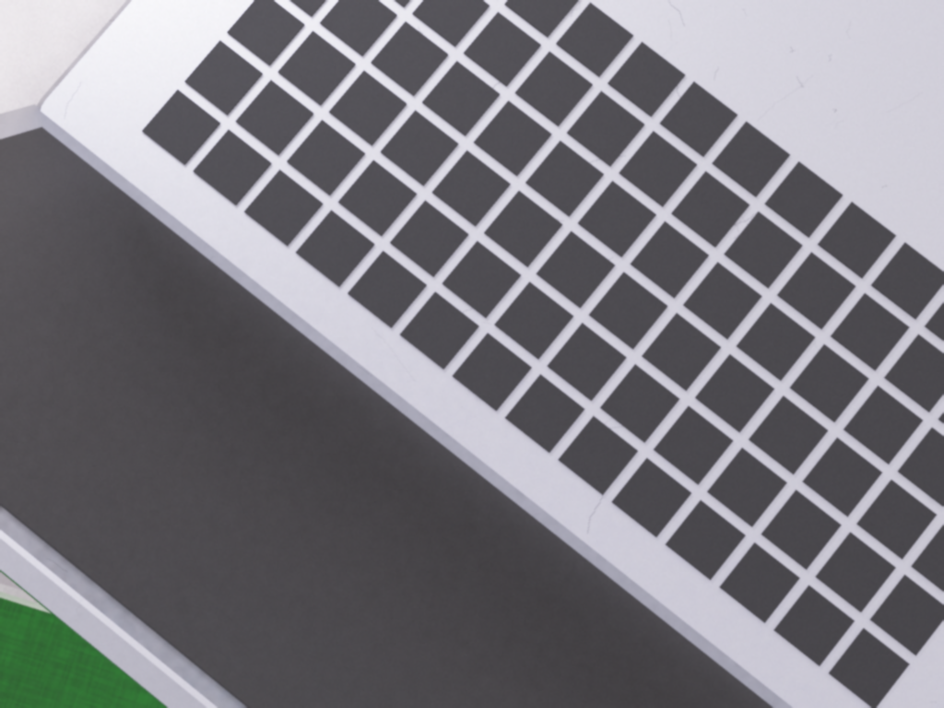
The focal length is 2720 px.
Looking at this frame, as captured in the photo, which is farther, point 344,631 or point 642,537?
point 642,537

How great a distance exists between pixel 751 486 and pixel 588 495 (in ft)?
0.150

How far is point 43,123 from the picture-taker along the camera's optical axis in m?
0.773

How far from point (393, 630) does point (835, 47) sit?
0.240 meters

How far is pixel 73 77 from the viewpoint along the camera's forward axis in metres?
0.781

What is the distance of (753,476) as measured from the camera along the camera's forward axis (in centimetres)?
75.8

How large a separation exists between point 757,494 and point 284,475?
0.148 meters

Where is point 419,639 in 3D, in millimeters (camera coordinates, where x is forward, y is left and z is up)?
(653, 13, -69)

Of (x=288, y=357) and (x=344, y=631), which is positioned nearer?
(x=344, y=631)

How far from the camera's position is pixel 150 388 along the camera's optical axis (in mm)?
677

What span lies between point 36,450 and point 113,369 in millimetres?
59

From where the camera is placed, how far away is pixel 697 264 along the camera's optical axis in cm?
77.1

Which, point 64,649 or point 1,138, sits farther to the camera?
point 64,649

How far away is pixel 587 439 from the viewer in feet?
2.494

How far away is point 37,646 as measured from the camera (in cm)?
151.9

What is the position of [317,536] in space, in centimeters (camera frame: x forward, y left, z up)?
(66.5, 3.8, -4.5)

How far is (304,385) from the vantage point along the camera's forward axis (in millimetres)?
731
